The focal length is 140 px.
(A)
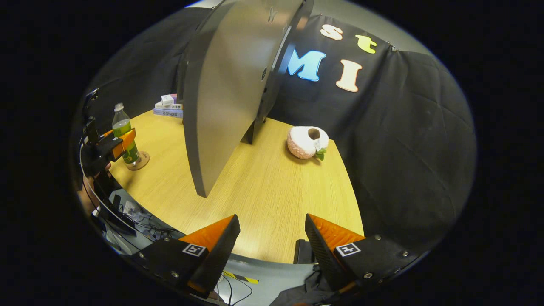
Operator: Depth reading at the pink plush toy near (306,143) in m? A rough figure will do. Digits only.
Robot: 0.45
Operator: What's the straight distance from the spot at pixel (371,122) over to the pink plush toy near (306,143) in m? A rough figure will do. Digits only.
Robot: 0.61
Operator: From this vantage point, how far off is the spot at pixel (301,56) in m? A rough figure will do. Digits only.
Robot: 0.63
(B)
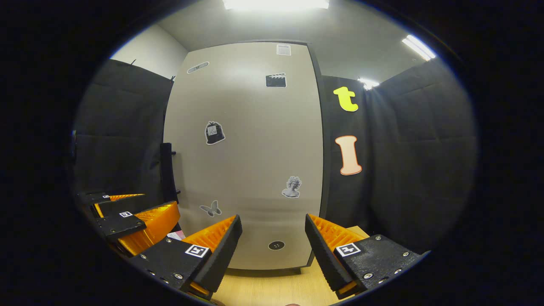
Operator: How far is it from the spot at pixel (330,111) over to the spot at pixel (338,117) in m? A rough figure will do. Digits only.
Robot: 0.08
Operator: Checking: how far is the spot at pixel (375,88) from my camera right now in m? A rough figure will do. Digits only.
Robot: 0.78
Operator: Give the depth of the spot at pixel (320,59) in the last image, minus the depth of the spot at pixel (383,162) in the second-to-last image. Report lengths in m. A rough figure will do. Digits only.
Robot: 0.44
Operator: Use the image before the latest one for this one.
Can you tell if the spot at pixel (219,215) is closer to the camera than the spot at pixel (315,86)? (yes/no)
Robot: yes
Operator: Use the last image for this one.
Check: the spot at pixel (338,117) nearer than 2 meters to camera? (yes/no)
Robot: yes
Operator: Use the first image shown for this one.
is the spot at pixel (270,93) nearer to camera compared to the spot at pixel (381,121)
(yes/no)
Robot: yes
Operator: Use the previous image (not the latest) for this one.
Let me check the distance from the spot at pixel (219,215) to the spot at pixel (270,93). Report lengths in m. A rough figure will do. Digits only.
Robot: 0.41
